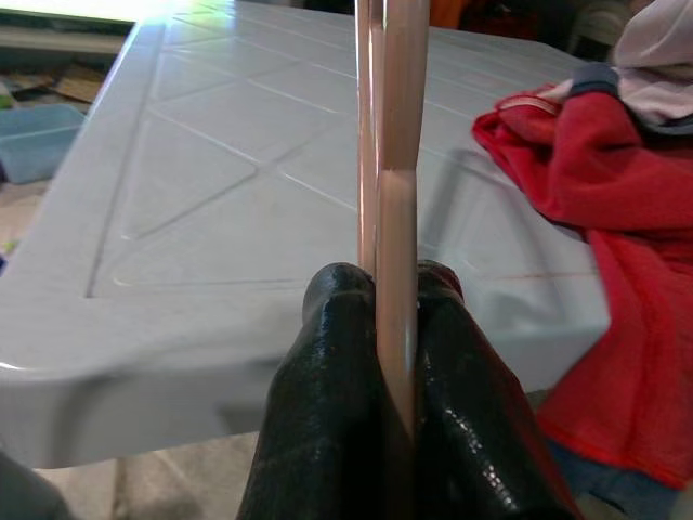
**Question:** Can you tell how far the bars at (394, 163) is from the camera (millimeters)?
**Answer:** around 75 mm

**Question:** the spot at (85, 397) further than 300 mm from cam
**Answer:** no

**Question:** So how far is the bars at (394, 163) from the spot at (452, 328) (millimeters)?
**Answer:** around 29 mm

